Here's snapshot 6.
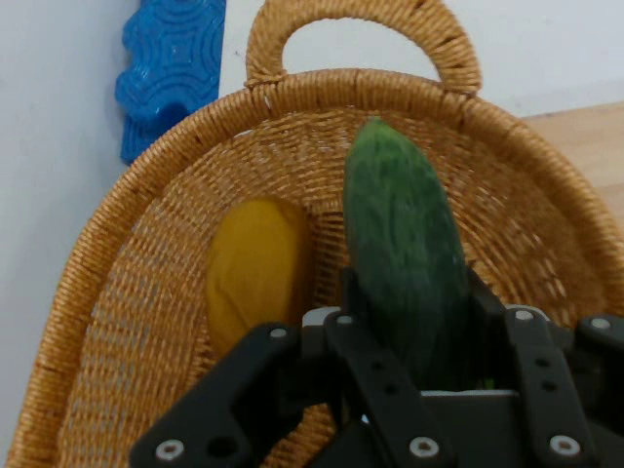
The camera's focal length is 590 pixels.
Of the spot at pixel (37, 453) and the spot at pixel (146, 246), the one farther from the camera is the spot at pixel (146, 246).
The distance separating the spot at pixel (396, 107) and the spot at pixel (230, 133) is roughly 8.2 centimetres.
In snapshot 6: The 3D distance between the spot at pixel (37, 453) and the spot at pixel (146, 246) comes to 10.4 centimetres.
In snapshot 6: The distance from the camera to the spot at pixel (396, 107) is 26.8 centimetres.
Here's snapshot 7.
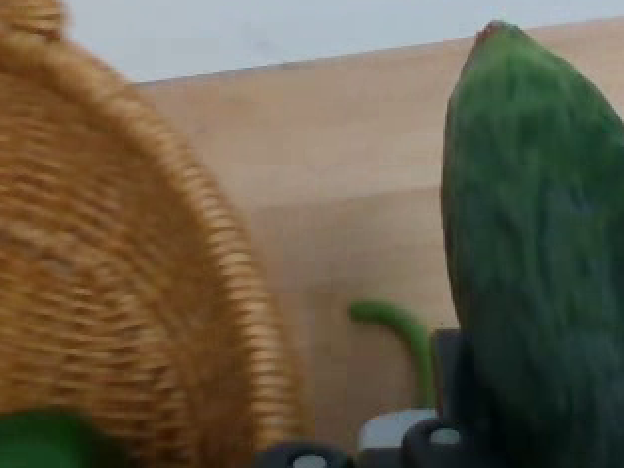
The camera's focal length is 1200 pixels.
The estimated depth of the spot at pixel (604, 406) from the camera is 15.3 centimetres.
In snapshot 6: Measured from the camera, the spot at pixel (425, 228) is 16.3 centimetres away.
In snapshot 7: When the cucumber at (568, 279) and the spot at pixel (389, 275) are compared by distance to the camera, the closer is the cucumber at (568, 279).
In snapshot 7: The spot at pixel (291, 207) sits 34.4 centimetres from the camera.
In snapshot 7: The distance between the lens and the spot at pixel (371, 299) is 33.0 centimetres.
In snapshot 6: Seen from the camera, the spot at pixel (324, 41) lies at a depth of 37.4 centimetres.
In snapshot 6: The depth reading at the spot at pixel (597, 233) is 22.2 centimetres.
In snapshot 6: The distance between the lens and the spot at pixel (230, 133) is 29.1 centimetres.
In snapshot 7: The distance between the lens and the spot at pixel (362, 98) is 34.9 centimetres.
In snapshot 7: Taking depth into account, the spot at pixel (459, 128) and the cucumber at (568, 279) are 3.3 centimetres apart.
